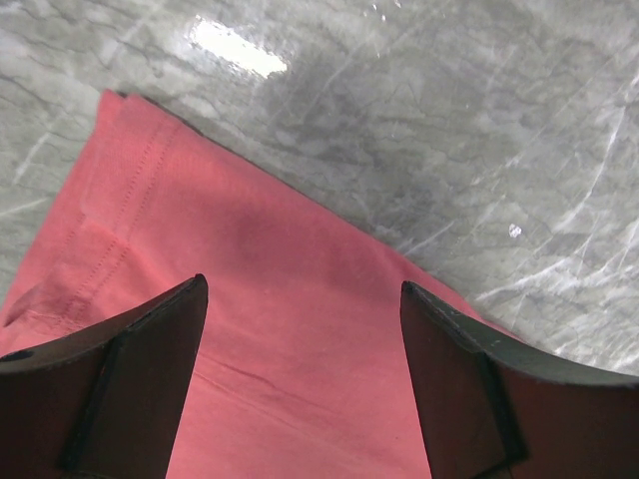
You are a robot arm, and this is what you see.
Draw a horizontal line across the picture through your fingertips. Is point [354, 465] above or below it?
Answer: below
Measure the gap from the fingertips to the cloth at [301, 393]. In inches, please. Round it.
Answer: 4 inches
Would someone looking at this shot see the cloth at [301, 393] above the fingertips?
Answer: no
